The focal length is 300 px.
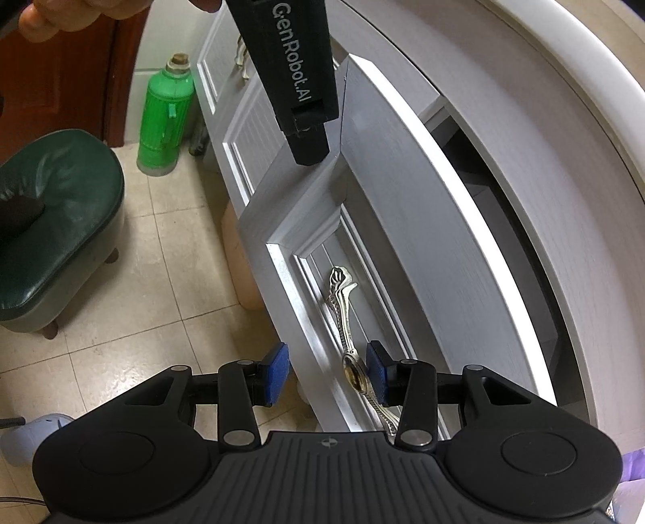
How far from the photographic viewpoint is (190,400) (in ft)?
0.252

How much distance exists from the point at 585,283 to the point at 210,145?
0.916m

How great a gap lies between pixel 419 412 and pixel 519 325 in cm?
5.4

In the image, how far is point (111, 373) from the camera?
49.6 centimetres

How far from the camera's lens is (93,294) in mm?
535

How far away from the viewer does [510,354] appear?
93mm

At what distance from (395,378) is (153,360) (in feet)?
2.099

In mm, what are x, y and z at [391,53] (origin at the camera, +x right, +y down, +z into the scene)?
(54, -196, 205)

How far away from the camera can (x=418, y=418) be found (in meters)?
0.063

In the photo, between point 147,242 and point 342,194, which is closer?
point 342,194

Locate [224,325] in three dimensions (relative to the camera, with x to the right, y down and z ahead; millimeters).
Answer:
(-256, 118, 699)

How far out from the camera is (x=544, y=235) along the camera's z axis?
0.160m

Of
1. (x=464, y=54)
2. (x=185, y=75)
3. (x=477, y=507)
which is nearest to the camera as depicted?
(x=477, y=507)

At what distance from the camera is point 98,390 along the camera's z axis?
0.462 meters

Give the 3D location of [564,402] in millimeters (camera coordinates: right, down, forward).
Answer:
(232, 124, 209)

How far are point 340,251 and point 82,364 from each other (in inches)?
25.41

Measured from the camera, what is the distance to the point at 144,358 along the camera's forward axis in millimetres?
556

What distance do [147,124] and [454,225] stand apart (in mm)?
780

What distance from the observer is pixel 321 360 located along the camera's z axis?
18.0cm

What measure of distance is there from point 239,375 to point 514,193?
7.70 inches

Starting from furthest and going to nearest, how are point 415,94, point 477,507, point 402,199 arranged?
point 415,94 > point 402,199 > point 477,507

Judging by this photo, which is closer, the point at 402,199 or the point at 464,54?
the point at 402,199

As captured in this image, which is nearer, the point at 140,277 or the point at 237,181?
the point at 237,181
